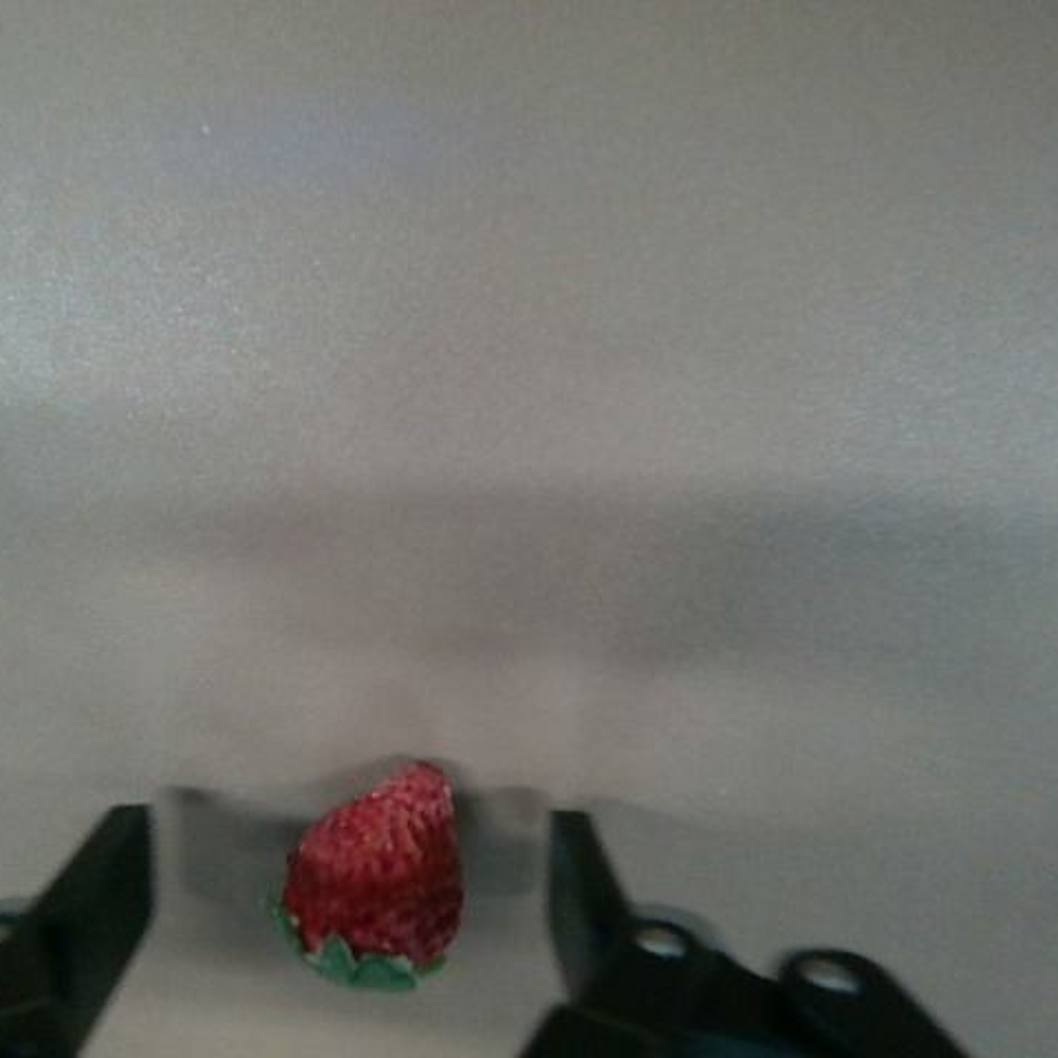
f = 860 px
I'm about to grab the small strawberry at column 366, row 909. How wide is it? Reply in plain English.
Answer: The physical width of the small strawberry at column 366, row 909 comes out to 3.2 centimetres.
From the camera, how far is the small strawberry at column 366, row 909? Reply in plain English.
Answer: Looking through the camera, the small strawberry at column 366, row 909 is about 14.0 centimetres away.
